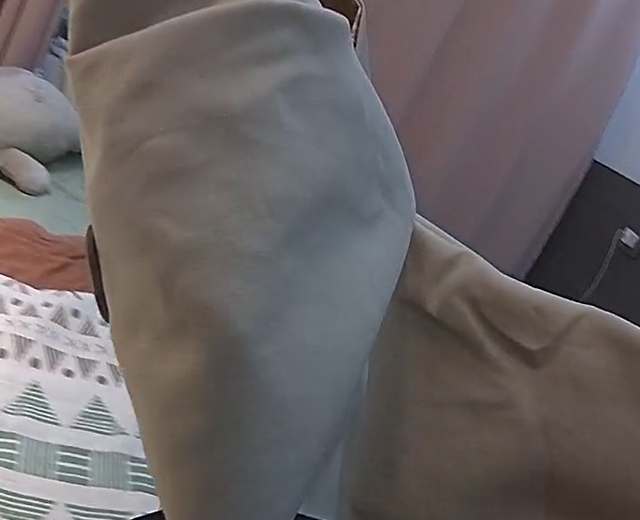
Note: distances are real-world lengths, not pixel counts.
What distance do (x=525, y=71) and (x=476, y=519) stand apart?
5.847ft

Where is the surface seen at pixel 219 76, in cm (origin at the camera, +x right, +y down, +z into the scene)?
(-1.6, -3.2, 9.5)

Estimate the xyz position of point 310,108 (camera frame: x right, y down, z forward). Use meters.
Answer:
(-0.001, -0.027, 0.102)

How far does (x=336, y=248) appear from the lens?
0.325 ft

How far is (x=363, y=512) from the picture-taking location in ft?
0.56

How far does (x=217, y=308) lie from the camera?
0.278ft

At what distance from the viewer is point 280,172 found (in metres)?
0.09

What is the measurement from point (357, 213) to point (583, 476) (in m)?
0.13

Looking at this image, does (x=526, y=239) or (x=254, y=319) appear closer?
(x=254, y=319)

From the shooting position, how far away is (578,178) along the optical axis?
1939 millimetres

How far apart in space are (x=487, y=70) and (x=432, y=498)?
170.3 centimetres

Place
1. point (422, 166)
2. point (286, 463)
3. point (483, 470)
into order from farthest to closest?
point (422, 166) > point (483, 470) > point (286, 463)

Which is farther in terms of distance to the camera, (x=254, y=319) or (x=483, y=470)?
(x=483, y=470)

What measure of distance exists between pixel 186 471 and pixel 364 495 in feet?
0.36

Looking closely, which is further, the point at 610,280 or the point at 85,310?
the point at 610,280

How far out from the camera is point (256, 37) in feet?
0.33

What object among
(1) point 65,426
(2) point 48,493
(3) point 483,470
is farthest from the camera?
(1) point 65,426

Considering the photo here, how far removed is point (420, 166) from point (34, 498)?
4.916 ft

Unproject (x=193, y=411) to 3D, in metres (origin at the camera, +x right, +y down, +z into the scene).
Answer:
(-0.019, 0.023, 0.083)

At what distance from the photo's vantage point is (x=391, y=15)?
59.78 inches

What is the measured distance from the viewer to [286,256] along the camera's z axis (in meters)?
0.09

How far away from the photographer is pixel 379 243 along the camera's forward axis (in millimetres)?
107
